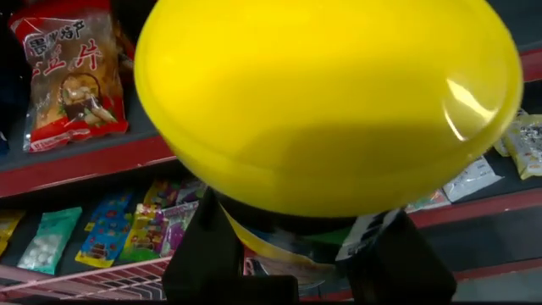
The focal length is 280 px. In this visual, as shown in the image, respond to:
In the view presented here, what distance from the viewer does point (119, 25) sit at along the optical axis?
0.503 meters

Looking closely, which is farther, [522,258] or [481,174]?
[522,258]

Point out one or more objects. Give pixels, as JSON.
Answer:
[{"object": "yellow lid", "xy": [329, 101]}]

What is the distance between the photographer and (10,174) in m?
0.420

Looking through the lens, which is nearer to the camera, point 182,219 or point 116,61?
point 116,61

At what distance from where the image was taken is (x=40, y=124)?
0.420 metres

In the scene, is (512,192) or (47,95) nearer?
(47,95)

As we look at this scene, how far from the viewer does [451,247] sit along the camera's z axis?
95.9 centimetres

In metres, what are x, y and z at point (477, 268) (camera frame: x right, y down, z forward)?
(0.681, 0.361, 0.917)

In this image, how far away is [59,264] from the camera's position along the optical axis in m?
0.757

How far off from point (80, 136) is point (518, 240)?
129.1cm

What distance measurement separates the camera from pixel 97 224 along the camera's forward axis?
0.812 m

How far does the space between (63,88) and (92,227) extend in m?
0.551

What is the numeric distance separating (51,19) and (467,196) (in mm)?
914

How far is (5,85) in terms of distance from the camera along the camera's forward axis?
0.529m

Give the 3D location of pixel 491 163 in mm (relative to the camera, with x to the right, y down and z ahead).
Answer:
(558, 8, 700)

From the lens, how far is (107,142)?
1.322 ft

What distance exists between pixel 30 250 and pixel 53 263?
0.095 m
